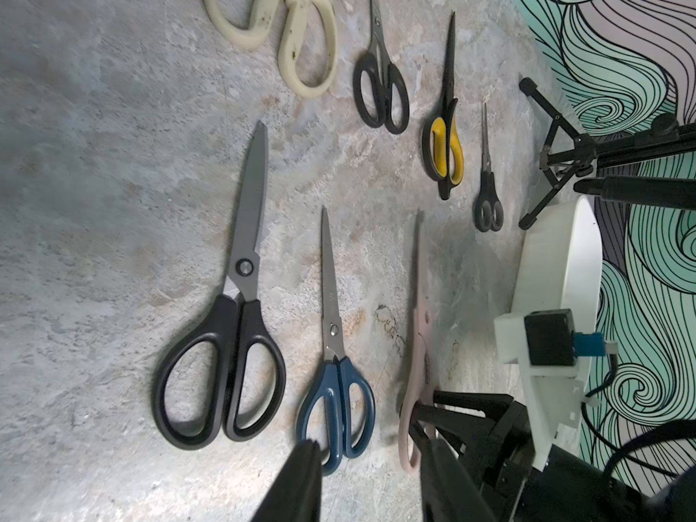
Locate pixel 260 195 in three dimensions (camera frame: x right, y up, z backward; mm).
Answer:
(-51, 36, -198)

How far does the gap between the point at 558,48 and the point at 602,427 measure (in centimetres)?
71.8

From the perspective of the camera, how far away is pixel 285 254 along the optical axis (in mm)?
211

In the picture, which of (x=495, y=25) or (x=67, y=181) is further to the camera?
(x=495, y=25)

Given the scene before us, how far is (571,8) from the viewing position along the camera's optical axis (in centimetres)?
46.3

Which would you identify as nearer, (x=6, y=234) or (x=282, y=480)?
(x=282, y=480)

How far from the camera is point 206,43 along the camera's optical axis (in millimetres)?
184

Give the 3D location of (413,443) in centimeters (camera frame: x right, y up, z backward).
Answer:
(5.9, -15.4, -28.1)

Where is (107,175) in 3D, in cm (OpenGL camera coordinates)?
(-10.9, 3.6, -15.7)

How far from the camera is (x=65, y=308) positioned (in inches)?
5.78

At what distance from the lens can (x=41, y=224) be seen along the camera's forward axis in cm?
14.3

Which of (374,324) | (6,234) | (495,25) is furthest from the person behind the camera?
(495,25)

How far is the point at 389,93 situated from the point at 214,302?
0.202 metres

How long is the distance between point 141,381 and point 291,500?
0.127 metres

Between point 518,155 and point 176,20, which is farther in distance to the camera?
point 518,155

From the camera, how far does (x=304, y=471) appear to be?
7.8 cm

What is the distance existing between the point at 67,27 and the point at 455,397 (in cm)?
33.3

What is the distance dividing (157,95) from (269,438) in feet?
0.616

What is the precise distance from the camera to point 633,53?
50.9 cm

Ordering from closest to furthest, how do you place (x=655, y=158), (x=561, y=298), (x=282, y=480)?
(x=282, y=480), (x=561, y=298), (x=655, y=158)

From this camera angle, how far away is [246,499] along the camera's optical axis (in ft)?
0.631

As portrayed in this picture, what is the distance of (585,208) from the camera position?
1.420 ft

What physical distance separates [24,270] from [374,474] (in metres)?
0.249
